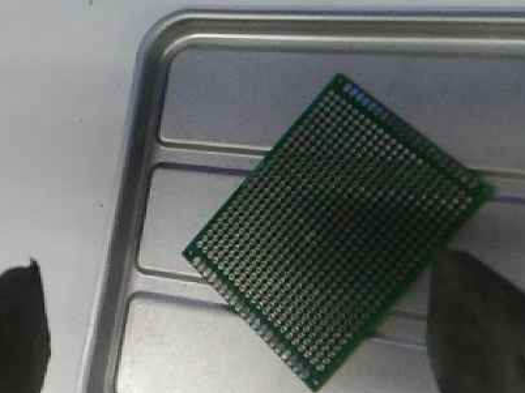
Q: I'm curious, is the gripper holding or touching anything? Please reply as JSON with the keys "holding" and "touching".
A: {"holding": null, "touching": null}
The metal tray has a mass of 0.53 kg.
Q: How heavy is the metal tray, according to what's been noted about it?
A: 0.53 kg
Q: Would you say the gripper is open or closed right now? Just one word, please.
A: Open
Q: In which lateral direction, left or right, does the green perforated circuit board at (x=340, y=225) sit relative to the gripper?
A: Right.
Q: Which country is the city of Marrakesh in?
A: Morocco
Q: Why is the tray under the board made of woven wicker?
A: It isn't wicker; the tray is smooth, silvery metal.
